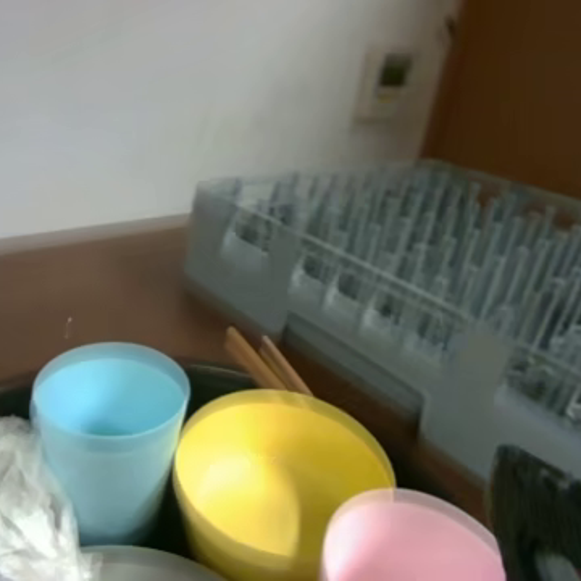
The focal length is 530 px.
Question: Suppose the camera faces due south. Is the tissue at (4,483) on the west or east side of the pink cup at (410,541)?
Answer: East.

Question: If the gripper moved a little to the right in this view, would it get closer to the pink cup at (410,541)?
Answer: Yes.

